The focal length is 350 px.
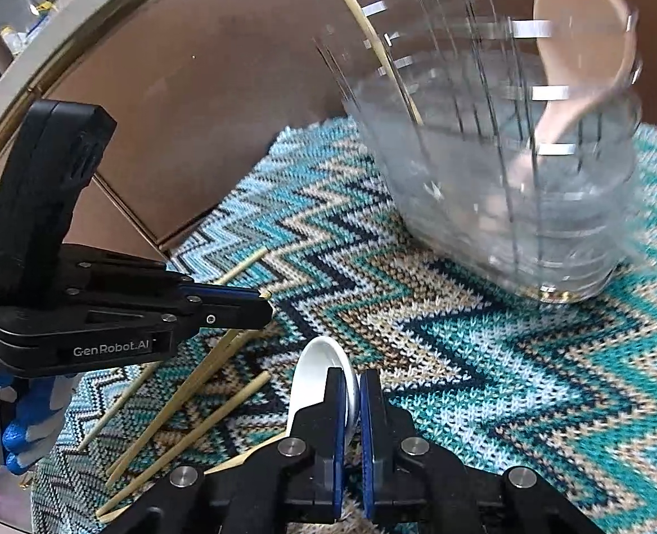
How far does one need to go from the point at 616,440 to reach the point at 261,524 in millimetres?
139

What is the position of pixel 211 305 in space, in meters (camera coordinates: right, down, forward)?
(-0.058, 0.019, 0.166)

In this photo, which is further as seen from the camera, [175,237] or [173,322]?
[175,237]

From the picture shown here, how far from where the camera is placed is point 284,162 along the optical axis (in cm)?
38.1

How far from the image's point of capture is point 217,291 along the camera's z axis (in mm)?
181

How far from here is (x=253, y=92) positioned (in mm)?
395

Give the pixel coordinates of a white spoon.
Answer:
(322, 373)

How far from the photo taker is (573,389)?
0.116 meters

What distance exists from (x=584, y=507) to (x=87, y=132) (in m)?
0.249

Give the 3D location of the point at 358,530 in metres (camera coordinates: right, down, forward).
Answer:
(0.011, 0.113, 0.117)

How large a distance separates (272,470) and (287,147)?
1.285 ft

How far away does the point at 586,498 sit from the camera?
0.084 meters

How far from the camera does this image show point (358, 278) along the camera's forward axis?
0.214 meters

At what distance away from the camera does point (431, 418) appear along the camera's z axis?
0.139 m

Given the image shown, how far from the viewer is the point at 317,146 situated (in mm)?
370

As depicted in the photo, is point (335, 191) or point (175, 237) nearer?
point (335, 191)

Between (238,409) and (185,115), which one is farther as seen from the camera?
(185,115)

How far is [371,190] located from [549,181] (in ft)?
0.590
